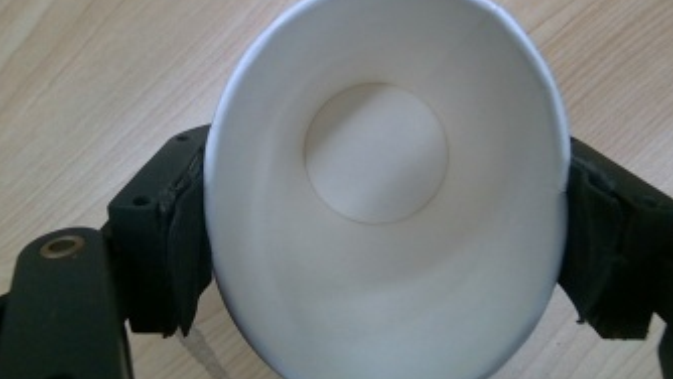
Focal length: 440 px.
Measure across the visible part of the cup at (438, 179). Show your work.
Physical size ≈ 6.8 cm
Edges: (206, 179), (565, 179)
Size in the image = 565 - 206 = 359 px
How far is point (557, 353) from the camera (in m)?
0.171
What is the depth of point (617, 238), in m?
0.070
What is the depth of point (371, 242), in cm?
13.5
